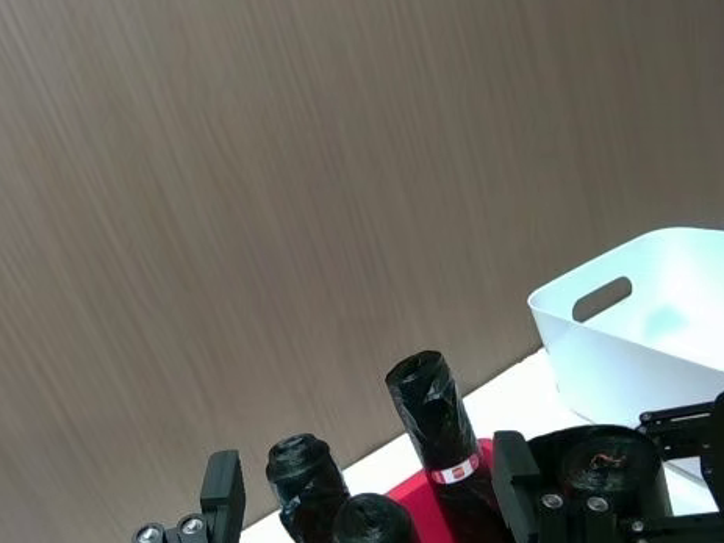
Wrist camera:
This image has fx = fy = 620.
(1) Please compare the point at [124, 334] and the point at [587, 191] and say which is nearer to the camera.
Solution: the point at [124, 334]
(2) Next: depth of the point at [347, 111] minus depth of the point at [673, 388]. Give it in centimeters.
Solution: 11.7 cm
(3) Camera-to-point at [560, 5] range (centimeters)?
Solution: 65.9 cm
